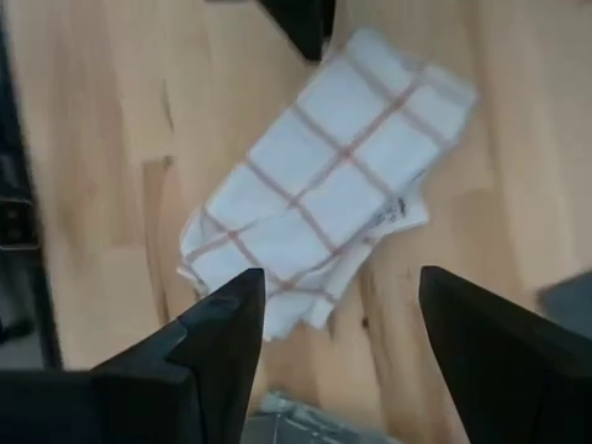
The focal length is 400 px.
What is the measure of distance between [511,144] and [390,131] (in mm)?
100

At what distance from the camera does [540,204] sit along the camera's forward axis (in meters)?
0.324

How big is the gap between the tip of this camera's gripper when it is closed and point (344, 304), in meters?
0.241

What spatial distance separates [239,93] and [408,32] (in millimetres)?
154

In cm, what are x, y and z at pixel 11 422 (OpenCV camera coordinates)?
(-2.5, 1.7, 3.5)

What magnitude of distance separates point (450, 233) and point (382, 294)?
7.7cm

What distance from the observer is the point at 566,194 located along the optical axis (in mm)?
321

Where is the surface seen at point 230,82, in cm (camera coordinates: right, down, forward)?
(-5.8, -12.4, 35.4)

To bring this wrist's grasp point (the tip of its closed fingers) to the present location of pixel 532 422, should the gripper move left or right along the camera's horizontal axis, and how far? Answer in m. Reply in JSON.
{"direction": "right", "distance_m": 0.025}

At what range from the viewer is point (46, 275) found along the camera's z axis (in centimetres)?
36.8

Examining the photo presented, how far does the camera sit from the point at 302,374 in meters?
0.345

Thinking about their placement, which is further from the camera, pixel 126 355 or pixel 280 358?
pixel 280 358

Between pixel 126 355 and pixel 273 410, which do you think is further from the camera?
pixel 273 410

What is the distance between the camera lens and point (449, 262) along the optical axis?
332 millimetres

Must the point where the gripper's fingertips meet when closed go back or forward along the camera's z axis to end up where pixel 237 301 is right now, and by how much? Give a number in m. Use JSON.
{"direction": "back", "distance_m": 0.025}

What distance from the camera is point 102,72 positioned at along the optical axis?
0.365 meters

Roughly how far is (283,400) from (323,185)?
185 mm

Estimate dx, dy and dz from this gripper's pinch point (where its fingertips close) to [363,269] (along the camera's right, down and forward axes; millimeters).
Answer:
(45, 22, 232)

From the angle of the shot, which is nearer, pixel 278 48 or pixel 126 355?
pixel 126 355

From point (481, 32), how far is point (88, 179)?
367 mm

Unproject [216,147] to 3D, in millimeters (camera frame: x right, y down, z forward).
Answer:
(-70, -66, 355)

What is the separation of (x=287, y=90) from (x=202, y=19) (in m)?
0.101

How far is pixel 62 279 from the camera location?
36.7cm

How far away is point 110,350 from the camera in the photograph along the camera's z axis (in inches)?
14.23

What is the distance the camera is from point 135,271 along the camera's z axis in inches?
14.20
